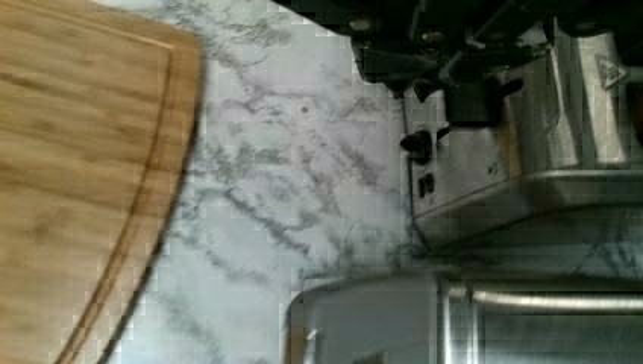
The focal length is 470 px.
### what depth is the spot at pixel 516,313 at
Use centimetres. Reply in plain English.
19.7 centimeters or so.

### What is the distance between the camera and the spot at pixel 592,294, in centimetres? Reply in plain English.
Estimated at 21.4 centimeters.

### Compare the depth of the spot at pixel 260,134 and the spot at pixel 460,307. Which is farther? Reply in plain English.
Probably the spot at pixel 260,134.

